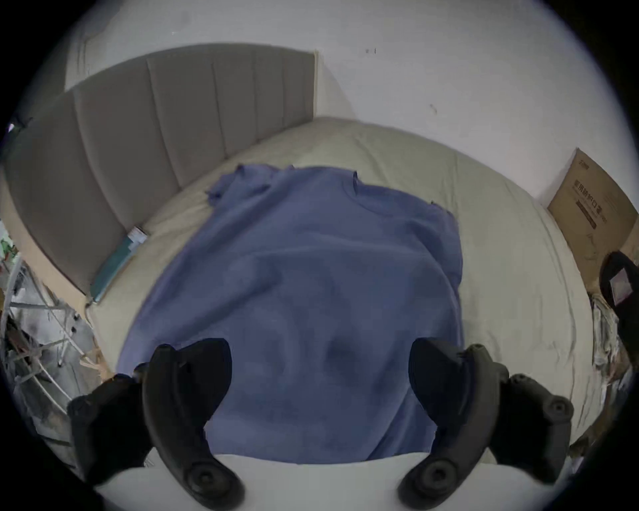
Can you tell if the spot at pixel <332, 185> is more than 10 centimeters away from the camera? yes
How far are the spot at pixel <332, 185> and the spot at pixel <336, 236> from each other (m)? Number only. 0.135
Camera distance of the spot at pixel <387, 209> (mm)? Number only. 293
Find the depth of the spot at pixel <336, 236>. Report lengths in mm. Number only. 249
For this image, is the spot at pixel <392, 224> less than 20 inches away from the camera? yes
